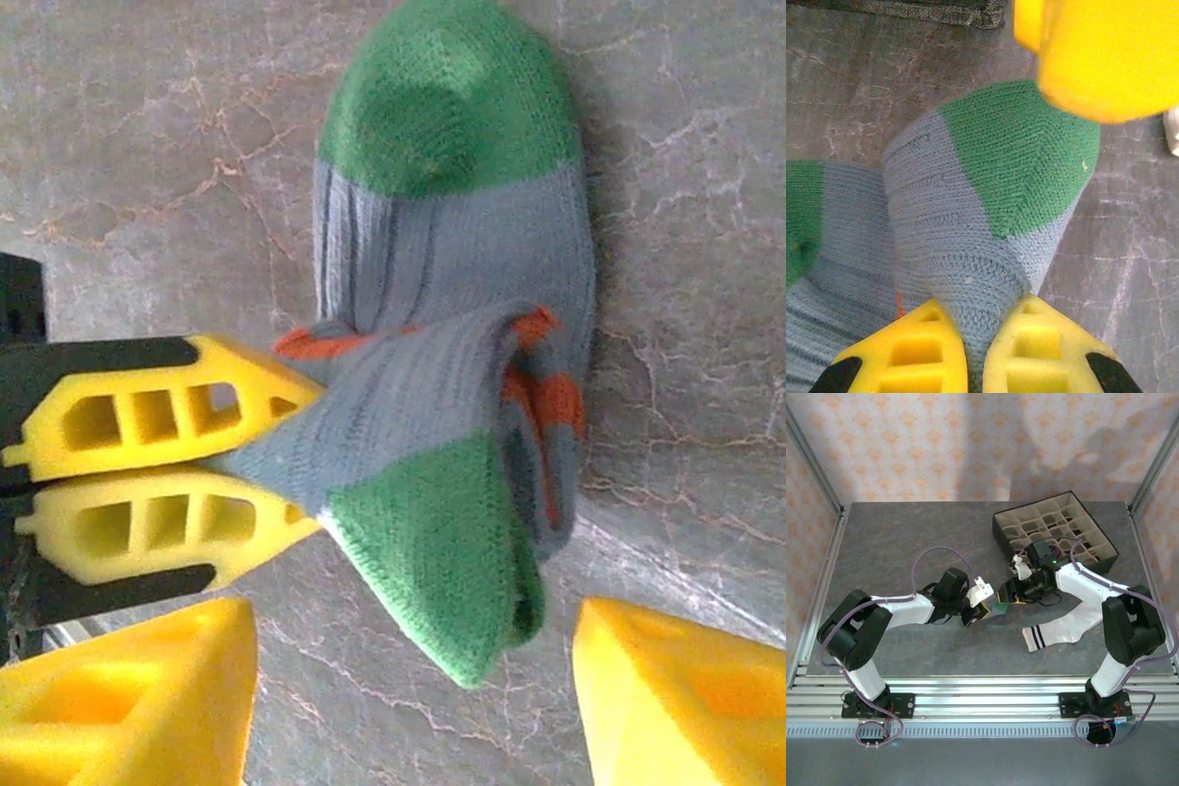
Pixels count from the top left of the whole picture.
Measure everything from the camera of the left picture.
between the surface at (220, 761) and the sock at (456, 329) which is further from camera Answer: Looking at the surface at (220, 761) and the sock at (456, 329), the one further back is the sock at (456, 329).
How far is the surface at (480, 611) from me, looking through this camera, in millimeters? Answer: The surface at (480, 611) is at a depth of 104 millimeters.
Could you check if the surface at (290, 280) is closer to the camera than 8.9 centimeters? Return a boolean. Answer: False
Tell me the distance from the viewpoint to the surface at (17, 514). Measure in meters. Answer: In this image, the depth of the surface at (17, 514) is roughly 0.123 meters.
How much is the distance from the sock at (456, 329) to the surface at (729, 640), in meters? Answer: Measured point to point, the sock at (456, 329) and the surface at (729, 640) are 0.070 meters apart.
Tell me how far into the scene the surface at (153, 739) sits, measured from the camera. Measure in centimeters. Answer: The estimated depth of the surface at (153, 739) from the camera is 6.0 centimeters.
